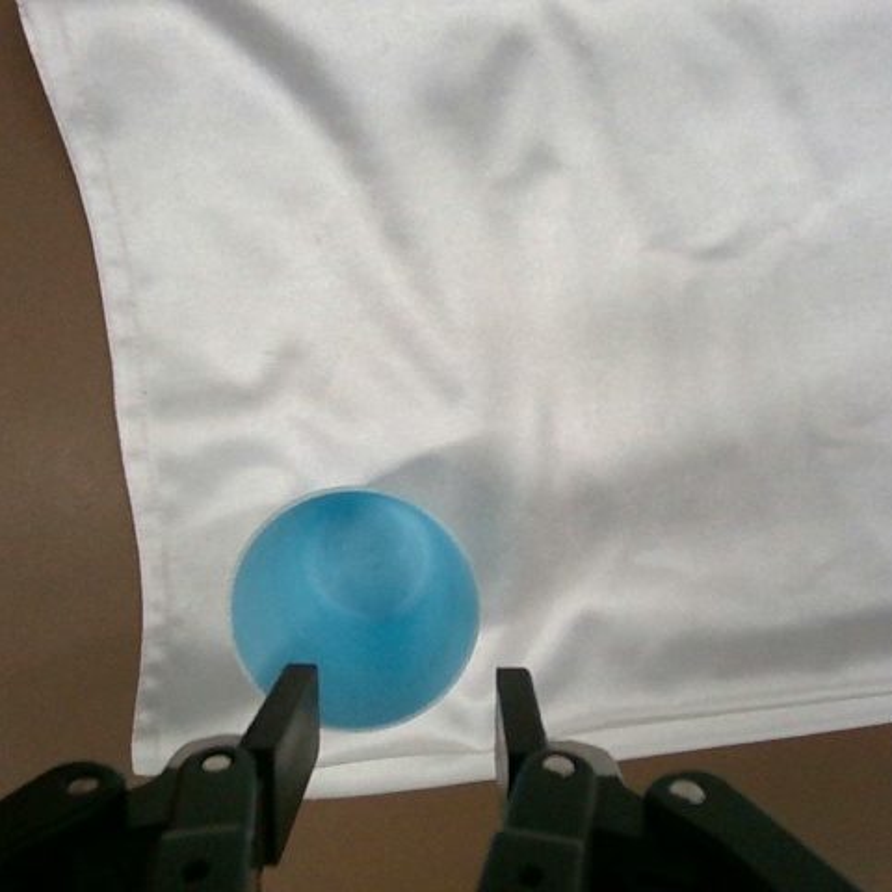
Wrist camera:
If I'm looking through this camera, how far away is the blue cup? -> 236mm
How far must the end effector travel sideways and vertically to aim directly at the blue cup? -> 21mm left, 6mm up
